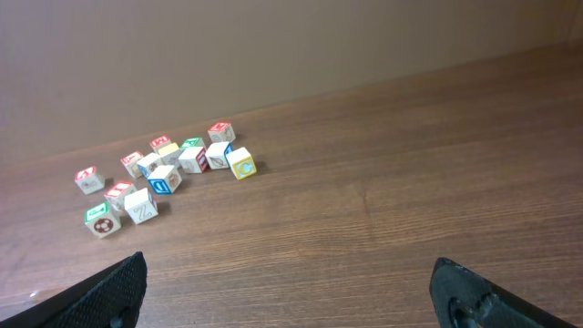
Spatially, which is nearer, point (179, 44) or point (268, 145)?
point (268, 145)

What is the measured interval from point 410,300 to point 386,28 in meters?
0.47

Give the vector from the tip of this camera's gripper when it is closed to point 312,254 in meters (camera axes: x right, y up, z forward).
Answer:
(0.024, -0.054, 0.191)

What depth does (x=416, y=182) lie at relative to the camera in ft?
1.10

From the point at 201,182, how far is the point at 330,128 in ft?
0.71

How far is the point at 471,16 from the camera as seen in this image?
1.706 feet

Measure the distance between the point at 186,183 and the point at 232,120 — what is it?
0.20 m

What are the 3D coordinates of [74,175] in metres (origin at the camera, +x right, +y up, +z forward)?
(-0.403, -0.023, 0.551)

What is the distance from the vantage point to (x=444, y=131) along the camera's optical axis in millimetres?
400

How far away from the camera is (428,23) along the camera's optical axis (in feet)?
1.72

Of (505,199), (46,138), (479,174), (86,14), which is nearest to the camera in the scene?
(505,199)

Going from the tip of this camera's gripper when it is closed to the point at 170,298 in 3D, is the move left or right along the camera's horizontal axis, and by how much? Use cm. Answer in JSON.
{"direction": "left", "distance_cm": 11.3}

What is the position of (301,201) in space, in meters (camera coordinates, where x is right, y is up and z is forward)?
(0.015, -0.046, 0.351)

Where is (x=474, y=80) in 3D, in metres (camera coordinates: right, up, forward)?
(0.317, 0.141, 0.501)

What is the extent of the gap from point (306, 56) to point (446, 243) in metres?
0.41

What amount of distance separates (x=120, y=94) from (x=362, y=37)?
481 millimetres

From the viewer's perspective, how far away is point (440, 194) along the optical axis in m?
0.31

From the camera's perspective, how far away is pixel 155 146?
0.50m

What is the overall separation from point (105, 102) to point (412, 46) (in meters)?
0.61

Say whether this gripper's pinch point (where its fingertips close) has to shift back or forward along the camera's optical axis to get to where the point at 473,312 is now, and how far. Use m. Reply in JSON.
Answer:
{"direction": "back", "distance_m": 0.020}

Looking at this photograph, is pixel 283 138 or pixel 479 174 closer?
pixel 479 174

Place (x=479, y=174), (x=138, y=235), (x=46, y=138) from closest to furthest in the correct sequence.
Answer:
(x=479, y=174) → (x=138, y=235) → (x=46, y=138)

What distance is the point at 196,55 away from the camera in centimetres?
54.7

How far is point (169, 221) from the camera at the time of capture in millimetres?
375

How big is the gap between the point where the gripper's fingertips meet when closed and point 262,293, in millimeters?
189

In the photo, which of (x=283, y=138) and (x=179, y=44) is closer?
(x=283, y=138)

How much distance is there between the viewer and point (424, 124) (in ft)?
1.40
